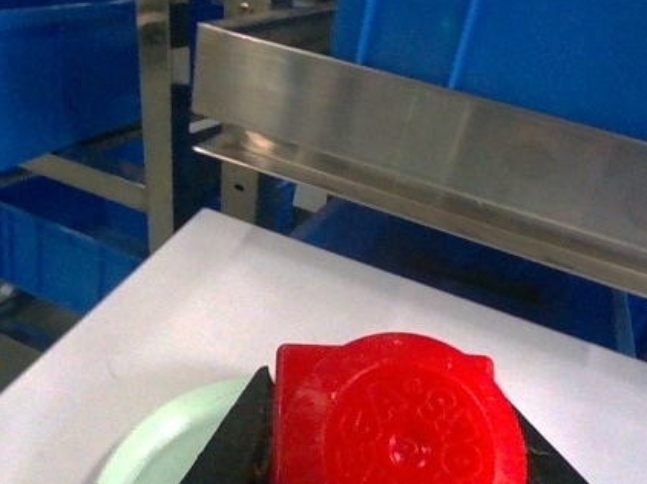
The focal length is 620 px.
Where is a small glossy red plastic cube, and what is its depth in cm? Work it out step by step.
Location: (399, 455)
Edge pixels: (273, 456), (524, 473)
Size in pixels = sqrt((524 - 273)**2 + (473 - 456)**2) = 252 px
True size ~ 2.9 cm
Depth = focal length * true size / size in pixels = 620 * 2.9 / 252 = 7.1 cm
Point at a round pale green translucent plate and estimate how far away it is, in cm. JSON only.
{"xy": [143, 474], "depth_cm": 35.4}
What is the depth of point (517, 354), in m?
0.475
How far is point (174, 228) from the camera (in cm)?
71.7
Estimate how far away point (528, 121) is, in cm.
39.4
